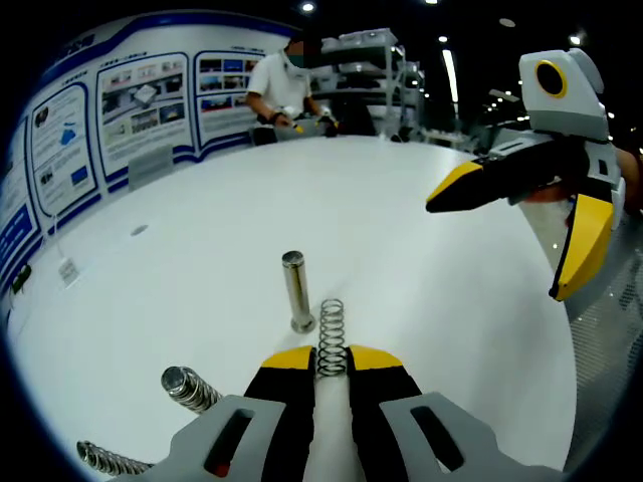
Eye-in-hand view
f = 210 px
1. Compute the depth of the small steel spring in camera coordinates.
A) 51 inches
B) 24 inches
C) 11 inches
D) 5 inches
D
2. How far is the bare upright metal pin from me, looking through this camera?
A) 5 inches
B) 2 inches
A
